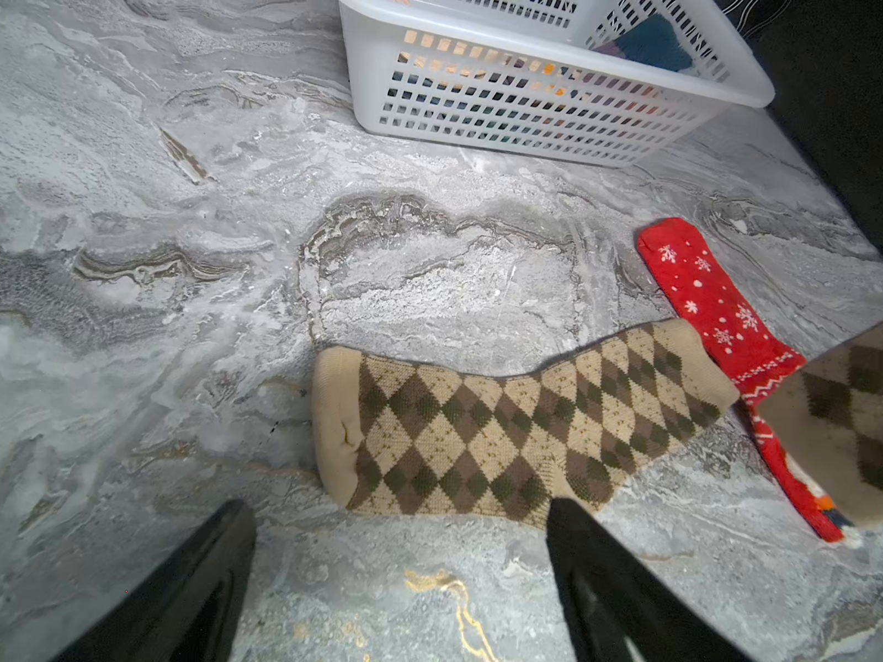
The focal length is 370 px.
Prompt: what's the forward distance to the tan-brown argyle sock at (434, 439) from the fingertips along the approach axis
(in inches)
Response: 3.7

Prompt: How far to the left or right of where the gripper is pointing is the tan-brown argyle sock at (434, 439)? (in inches) Count right as positive.
Response: 0.7

